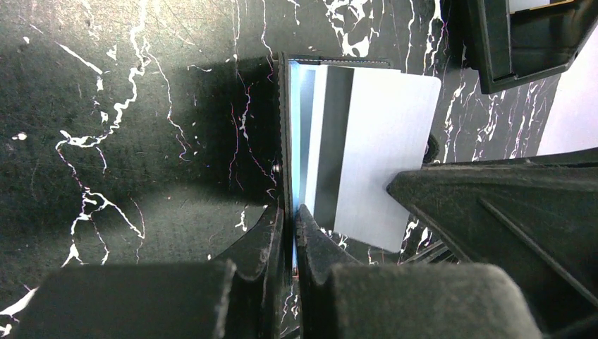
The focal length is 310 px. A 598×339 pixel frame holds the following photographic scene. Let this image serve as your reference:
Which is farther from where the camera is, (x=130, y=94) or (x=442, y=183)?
(x=130, y=94)

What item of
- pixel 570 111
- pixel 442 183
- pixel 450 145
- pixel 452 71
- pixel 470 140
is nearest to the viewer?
pixel 442 183

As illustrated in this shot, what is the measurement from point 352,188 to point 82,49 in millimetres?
136

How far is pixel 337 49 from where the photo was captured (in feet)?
0.698

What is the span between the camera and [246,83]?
181 millimetres

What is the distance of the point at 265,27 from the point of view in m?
0.177

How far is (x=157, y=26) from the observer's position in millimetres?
145

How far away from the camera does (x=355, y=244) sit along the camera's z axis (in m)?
0.297

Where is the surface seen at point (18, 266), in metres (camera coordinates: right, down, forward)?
(-0.129, 0.044, 0.141)

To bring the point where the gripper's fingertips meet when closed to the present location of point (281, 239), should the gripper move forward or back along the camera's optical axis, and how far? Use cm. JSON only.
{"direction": "back", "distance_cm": 4.0}

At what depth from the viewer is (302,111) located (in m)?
0.128

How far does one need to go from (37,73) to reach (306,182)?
0.123 m

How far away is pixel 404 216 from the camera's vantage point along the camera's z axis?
0.467 ft

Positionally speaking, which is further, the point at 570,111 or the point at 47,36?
the point at 570,111

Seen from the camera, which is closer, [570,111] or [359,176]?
[359,176]

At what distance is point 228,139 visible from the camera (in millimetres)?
185

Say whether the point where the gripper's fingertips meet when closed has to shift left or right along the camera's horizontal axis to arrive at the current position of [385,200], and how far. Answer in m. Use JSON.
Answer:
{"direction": "right", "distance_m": 0.045}

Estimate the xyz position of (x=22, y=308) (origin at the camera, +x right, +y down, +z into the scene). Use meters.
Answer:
(-0.132, 0.066, 0.147)

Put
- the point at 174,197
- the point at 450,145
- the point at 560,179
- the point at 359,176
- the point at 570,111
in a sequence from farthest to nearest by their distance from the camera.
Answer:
the point at 570,111 > the point at 450,145 > the point at 174,197 > the point at 359,176 > the point at 560,179

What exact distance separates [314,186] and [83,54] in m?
0.120

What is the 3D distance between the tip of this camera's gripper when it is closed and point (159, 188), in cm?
7.6

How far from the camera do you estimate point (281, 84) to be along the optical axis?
0.365ft

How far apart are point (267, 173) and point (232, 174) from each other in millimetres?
26

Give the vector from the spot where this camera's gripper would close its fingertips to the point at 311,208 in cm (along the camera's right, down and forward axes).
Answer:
(1.2, 0.1, 0.9)

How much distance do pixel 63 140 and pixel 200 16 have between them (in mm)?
88

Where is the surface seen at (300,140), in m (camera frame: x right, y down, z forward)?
(0.003, -0.014, 0.131)

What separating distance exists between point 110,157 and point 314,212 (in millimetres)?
107
